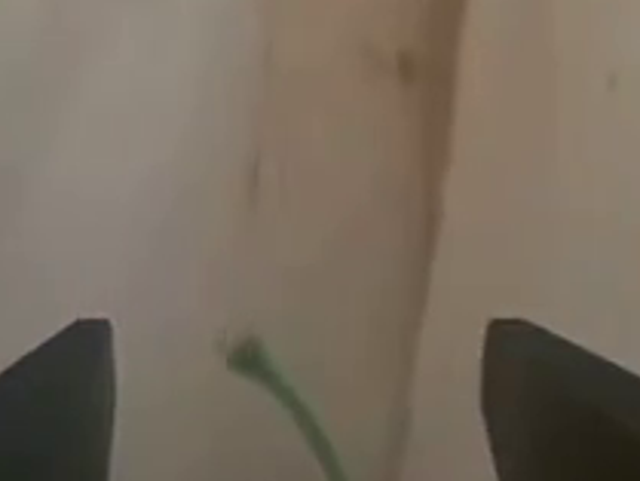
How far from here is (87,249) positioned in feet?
0.498

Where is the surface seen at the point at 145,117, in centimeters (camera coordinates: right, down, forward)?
(-2.9, -2.0, 16.2)

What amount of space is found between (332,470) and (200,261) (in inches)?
1.46

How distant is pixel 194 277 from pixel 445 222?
44 millimetres

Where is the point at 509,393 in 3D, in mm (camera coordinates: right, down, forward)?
(18, 15, 102)

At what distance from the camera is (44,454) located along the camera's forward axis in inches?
2.95

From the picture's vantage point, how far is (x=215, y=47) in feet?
0.558

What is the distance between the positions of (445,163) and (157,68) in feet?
0.170

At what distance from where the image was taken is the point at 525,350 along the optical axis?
0.100 metres

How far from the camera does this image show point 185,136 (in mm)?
163

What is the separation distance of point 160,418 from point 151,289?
0.020 m

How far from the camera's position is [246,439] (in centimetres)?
14.8

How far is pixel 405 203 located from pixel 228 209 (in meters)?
0.030

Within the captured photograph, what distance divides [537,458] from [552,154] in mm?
94

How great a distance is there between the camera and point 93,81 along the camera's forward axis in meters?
0.161

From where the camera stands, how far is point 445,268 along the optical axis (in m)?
0.167

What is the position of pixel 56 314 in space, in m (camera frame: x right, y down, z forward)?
(-0.040, 0.011, 0.147)

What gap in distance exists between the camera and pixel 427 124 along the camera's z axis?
176 millimetres
